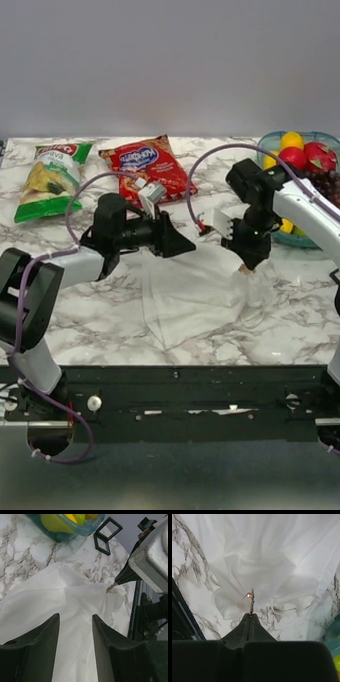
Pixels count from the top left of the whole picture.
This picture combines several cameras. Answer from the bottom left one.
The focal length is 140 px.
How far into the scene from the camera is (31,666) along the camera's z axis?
6.2 centimetres

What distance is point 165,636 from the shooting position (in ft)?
1.909

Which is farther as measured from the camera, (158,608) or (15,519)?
(158,608)

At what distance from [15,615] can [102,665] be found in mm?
193

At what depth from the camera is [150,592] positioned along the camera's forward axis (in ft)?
2.114

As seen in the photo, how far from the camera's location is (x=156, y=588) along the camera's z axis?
10.7 centimetres

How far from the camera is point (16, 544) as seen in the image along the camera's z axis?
0.278m

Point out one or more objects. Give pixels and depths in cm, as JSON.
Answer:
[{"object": "brooch", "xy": [110, 588], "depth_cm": 25.5}]

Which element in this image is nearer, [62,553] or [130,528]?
[62,553]

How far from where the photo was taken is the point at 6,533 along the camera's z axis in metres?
0.273

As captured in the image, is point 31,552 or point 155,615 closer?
point 31,552

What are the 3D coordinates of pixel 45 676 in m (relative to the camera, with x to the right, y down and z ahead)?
(-0.025, 0.051, 0.087)

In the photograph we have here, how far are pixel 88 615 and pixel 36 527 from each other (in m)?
0.248

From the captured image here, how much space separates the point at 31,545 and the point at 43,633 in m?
0.269

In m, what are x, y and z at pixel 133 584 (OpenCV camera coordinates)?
(0.201, -0.056, 0.563)

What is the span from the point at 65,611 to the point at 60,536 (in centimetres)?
19.7

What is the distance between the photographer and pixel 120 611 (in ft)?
1.423

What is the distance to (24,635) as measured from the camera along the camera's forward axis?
86 mm
